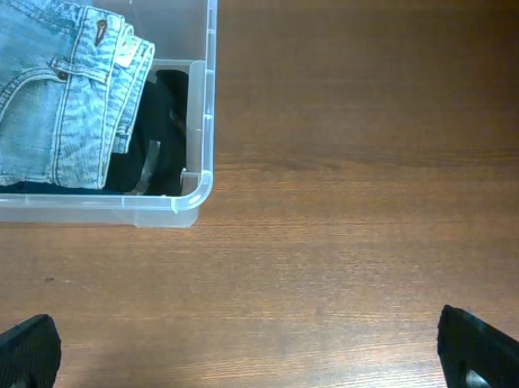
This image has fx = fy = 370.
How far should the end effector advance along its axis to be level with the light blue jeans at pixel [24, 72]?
Roughly 28.3 centimeters ahead of the tips.
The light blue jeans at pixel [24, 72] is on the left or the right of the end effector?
Left, I think.
